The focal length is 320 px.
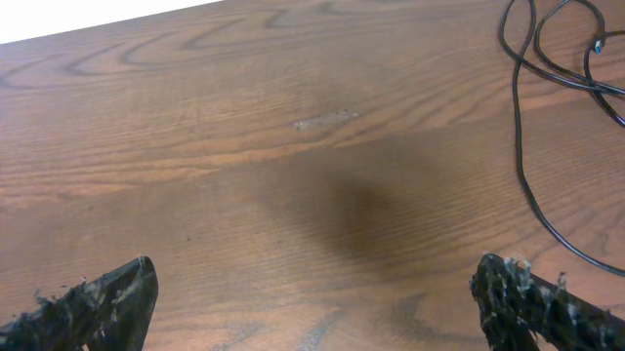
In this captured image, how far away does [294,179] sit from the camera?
37.1 cm

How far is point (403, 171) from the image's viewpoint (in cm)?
36.3

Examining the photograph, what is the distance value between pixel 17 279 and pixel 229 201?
245mm

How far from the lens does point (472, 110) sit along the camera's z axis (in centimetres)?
39.5

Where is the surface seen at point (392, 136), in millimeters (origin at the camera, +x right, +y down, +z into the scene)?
(100, -45, 387)

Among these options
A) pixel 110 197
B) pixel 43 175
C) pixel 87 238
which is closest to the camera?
pixel 87 238

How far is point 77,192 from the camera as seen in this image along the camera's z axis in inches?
15.39

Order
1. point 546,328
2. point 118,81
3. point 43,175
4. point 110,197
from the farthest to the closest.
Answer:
1. point 118,81
2. point 43,175
3. point 110,197
4. point 546,328

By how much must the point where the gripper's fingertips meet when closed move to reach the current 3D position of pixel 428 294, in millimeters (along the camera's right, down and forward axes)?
(112, 80, 204)

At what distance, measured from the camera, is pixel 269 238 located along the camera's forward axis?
0.340m

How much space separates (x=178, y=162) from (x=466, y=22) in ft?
1.508

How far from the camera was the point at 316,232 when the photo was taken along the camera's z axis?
338 millimetres

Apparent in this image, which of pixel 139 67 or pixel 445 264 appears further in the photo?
pixel 139 67

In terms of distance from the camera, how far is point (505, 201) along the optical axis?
33.4 cm

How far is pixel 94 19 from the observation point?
21.60 inches

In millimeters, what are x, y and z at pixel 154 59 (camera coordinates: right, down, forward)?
(-245, -180, 497)

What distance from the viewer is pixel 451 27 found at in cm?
47.0

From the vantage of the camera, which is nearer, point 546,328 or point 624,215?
point 546,328

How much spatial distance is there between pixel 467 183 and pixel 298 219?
0.624 feet

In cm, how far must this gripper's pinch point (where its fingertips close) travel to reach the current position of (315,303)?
22.8

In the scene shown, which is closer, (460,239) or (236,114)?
(460,239)

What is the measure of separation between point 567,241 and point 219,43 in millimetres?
520

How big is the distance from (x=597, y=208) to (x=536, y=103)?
0.141 metres

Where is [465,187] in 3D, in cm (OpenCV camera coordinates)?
(17.1, 1.5, 34.6)

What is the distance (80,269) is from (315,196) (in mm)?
270

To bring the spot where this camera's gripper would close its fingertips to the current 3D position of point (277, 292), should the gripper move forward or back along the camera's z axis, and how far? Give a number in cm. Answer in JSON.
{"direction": "forward", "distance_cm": 21.8}

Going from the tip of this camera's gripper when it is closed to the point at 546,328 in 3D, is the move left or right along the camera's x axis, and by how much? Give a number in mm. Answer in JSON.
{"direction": "right", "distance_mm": 49}
